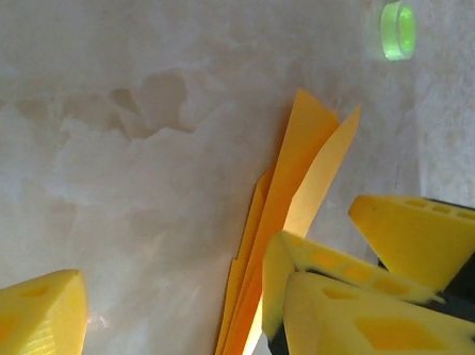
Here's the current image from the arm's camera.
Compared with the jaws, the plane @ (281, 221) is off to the right.
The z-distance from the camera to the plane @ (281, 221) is 22.6 cm.
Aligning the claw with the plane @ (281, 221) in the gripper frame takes 5.2 cm right and 6.7 cm down.
